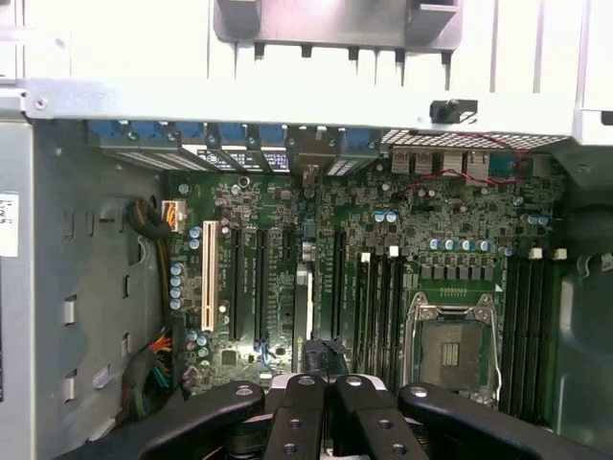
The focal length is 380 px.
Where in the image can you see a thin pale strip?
(309,307)

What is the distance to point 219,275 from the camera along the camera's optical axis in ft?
0.989

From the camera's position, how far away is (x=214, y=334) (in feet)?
0.991

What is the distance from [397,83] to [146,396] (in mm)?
307

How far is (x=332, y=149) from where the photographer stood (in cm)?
19.2

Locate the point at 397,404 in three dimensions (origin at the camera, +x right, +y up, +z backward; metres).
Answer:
(0.024, -0.044, -0.097)

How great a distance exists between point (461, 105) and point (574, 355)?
25.6cm

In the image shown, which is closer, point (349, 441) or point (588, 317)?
point (349, 441)

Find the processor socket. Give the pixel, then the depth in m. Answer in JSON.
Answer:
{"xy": [449, 346], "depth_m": 0.309}

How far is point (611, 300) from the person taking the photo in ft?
0.864

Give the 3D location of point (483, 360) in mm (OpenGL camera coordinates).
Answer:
(147, -105, -310)

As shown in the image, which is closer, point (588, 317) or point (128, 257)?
point (128, 257)

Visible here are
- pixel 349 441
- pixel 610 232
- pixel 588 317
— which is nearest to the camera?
pixel 349 441

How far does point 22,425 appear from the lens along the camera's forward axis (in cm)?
16.0

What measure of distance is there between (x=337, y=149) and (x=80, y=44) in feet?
0.851

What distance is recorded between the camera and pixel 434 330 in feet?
1.008

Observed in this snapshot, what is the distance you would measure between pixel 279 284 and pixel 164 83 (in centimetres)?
18.8

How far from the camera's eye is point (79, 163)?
0.608 ft

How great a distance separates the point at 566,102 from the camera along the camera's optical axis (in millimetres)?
153
